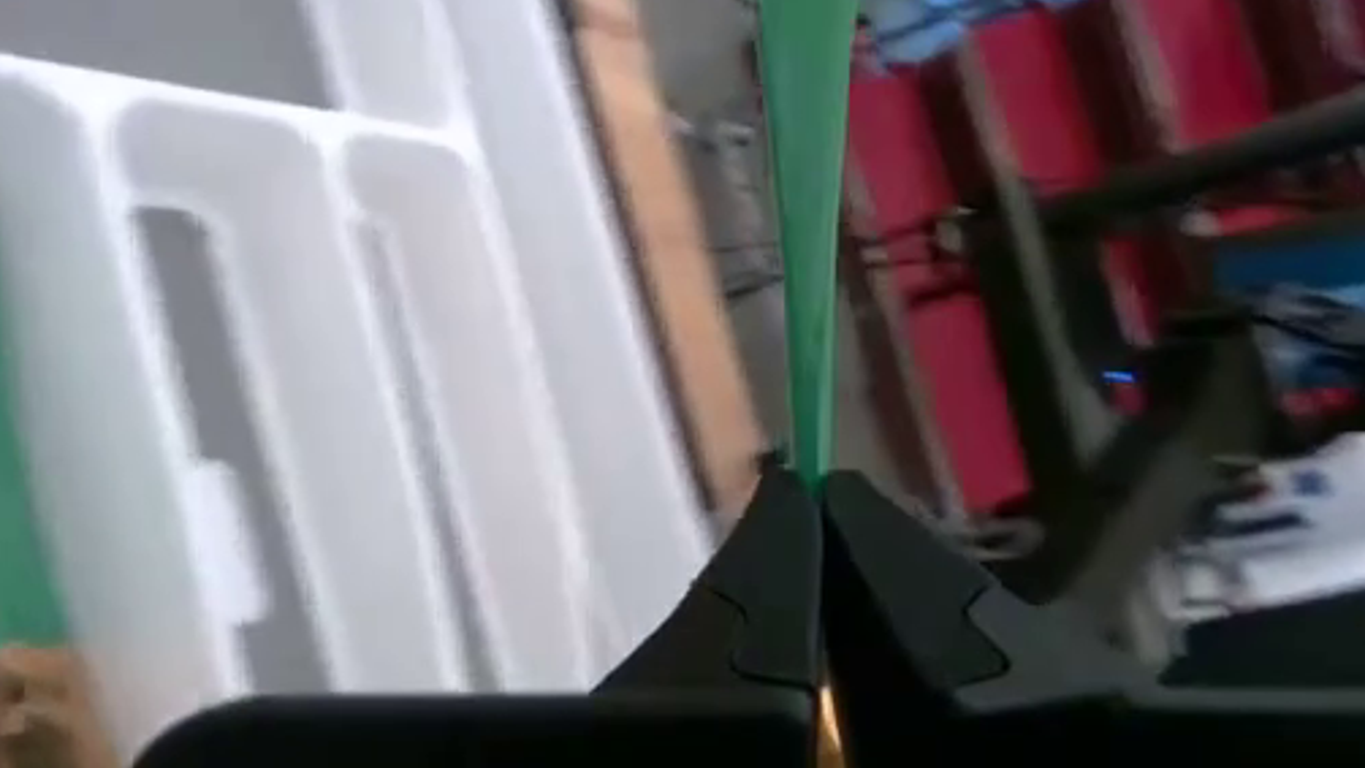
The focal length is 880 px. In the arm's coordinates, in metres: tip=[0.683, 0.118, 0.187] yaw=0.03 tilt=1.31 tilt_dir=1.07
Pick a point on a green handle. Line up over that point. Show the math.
Green handle: pixel (801, 397)
Where the gripper would land: (56, 694)
Gap right in the image: about -0.017 m (as if seen from straight overhead; perspective puts the point's pixel right of the landing spot)
Gap up in the image: about 0.006 m
Image right, in the arm's axes = (cos(yaw), sin(yaw)) = (cos(0.03), sin(0.03)) = (1.000, 0.030)
Image up, in the arm's axes = (-sin(yaw), cos(yaw)) = (-0.030, 1.000)
Move = gap right * image right + gap up * image up = -0.017 * (1.000, 0.030) + 0.006 * (-0.030, 1.000) = (-0.017, 0.005) m
Goal = tip + move = (0.683, 0.118) + (-0.017, 0.005) = (0.666, 0.123) m
Length of the move = sqrt((-0.017)^2 + 0.005^2) = 0.018 m
Lined up before the move (within 0.02 m)? 0.018 < 0.02, so yes
